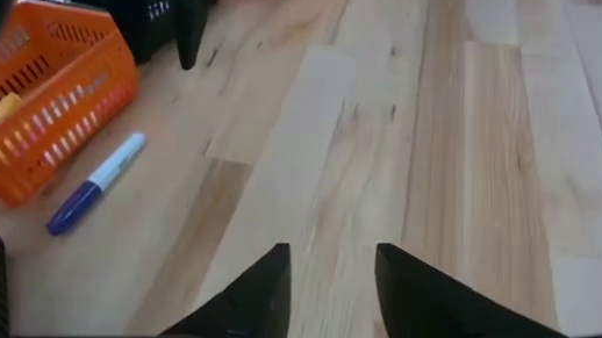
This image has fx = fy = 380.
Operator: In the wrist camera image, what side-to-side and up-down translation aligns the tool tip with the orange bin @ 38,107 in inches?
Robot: 6.6 inches to the left / 1.2 inches up.
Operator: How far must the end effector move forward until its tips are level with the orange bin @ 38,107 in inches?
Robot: About 5.1 inches.
